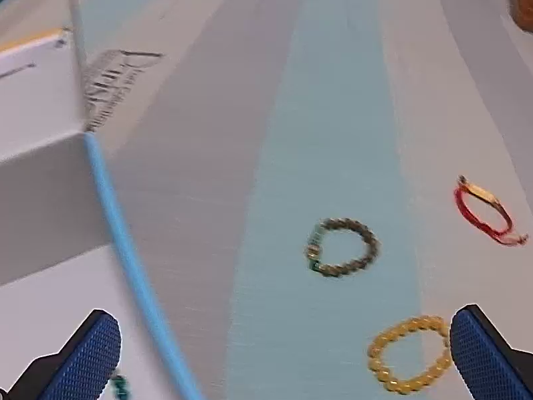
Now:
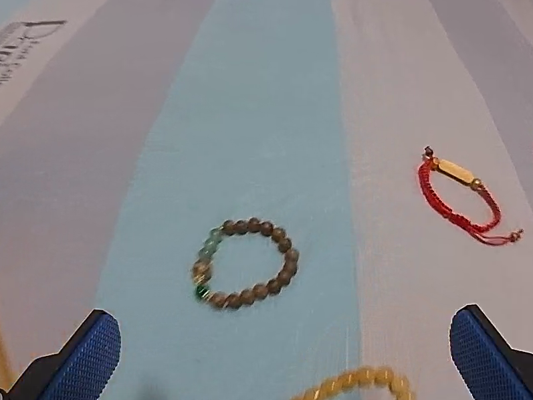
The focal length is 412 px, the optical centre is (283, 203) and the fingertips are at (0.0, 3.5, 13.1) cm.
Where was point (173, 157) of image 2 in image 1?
[280, 173]
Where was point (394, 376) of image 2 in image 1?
[442, 324]
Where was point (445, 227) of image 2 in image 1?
[473, 231]
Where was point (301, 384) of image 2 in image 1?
[383, 327]
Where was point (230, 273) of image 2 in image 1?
[333, 253]
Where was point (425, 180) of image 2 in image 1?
[459, 198]
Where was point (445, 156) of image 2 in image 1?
[474, 182]
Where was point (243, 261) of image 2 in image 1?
[341, 246]
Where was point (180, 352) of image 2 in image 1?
[302, 303]
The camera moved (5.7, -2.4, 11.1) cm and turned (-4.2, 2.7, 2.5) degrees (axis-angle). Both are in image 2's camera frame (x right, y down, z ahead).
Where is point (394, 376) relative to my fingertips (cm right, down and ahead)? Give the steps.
Same point in image 1: (442, 324)
Lens distortion: large, but it has little effect on this depth
Without the rotation = (442, 324) rotated by (4.2, -2.7, -2.5) degrees = (422, 284)
Shift in y = 284 - 376 = -92 px
Pixels from centre = 284 - 203 = 81 px
Depth = (focal length * move down - pixels from centre * move ahead) / shift = (412 * (-2.4) - 81 * 11.1) / (-92) = (-988.8 - 899.1) / (-92) = -1887.9 / (-92) = 20.5 cm
Right of the camera ≈ 6.0 cm
Down from the camera ≈ 9.5 cm
Offset = (right, down, depth) - fingertips = (6.0, 9.5, 20.5) - (0.0, 3.5, 13.1) = (6.0, 6.0, 7.4) cm
Between the fingers? no
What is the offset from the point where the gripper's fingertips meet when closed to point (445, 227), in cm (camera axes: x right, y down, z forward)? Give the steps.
Same point in image 1: (473, 231)
Lens distortion: large, but it has little effect on this depth
Without the rotation = (473, 231) rotated by (4.2, -2.7, -2.5) degrees = (450, 193)
Shift in y = 193 - 227 = -34 px
Pixels from centre = 193 - 203 = -10 px
Depth = (focal length * move down - pixels from centre * move ahead) / shift = (412 * (-2.4) - (-10) * 11.1) / (-34) = (-988.8 - (-111)) / (-34) = -877.8 / (-34) = 25.8 cm
Right of the camera ≈ 10.7 cm
Down from the camera ≈ 1.6 cm
Offset = (right, down, depth) - fingertips = (10.7, 1.6, 25.8) - (0.0, 3.5, 13.1) = (10.7, -1.9, 12.7) cm
Between the fingers? no
